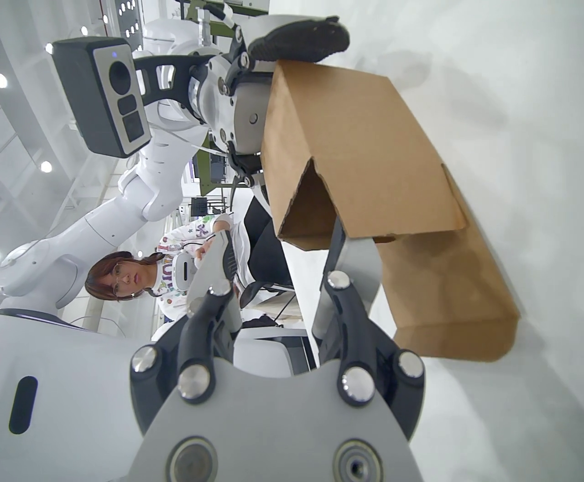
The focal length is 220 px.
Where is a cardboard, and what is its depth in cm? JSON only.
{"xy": [345, 148], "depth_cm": 10.2}
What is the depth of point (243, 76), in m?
0.137
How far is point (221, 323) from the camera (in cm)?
7.5
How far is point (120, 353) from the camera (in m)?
0.355
